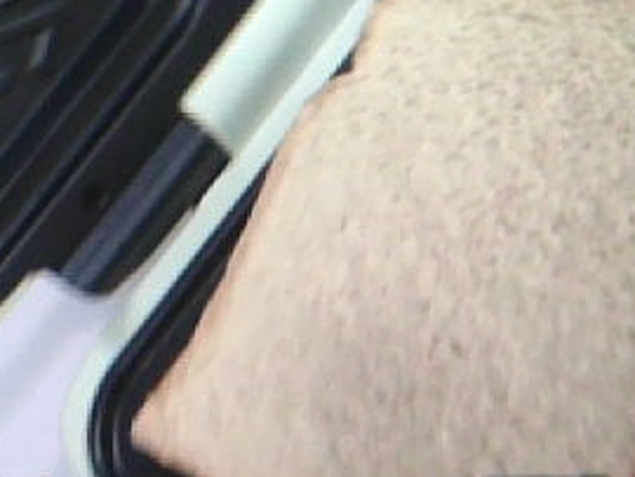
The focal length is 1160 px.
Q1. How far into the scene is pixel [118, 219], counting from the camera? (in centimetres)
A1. Looks like 28.8 centimetres.

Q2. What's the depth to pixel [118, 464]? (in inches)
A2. Somewhere near 10.6 inches.

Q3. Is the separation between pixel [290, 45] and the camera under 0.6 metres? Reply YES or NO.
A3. YES

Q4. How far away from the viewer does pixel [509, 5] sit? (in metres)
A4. It's roughly 0.225 metres from the lens.

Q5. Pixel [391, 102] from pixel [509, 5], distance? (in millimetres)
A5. It comes to 29 millimetres.

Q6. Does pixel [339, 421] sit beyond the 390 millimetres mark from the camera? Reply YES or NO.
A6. NO

